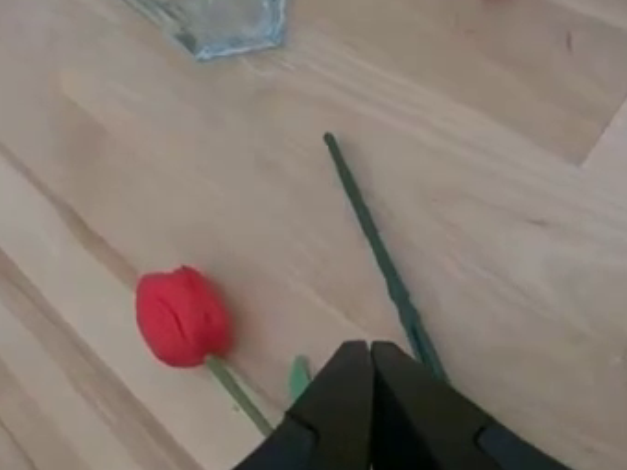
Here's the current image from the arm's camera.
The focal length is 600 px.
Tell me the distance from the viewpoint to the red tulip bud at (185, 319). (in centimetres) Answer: Around 24.2 centimetres.
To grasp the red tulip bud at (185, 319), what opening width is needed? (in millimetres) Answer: Around 36 millimetres.
